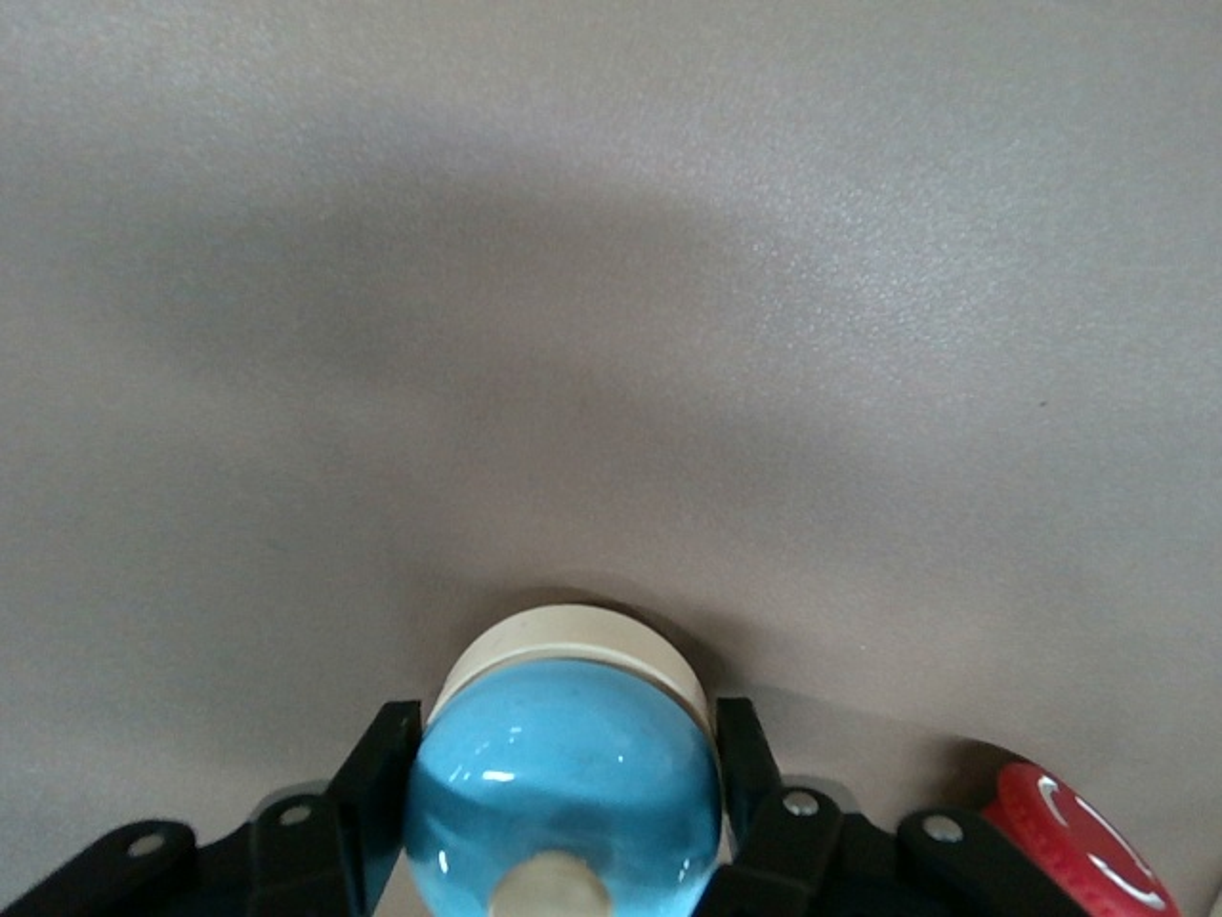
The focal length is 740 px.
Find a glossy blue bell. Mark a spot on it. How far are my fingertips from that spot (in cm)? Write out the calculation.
Where the fingertips would meet: at (566, 730), depth: about 16.4 cm
Glossy blue bell: at (564, 774), depth: about 12.2 cm
Ahead = object depth - fingertip depth = 12.2 - 16.4 = -4.2 cm
Right of the fingertips: about 0.2 cm
Down from the fingertips: about -0.8 cm
Distance = sqrt(ahead^2 + right^2 + down^2) = sqrt((-4.2)^2 + 0.2^2 + (-0.8)^2) = 4.3 cm
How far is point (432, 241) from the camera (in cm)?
13.5
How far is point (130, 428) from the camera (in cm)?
14.6
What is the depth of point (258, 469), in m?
0.148
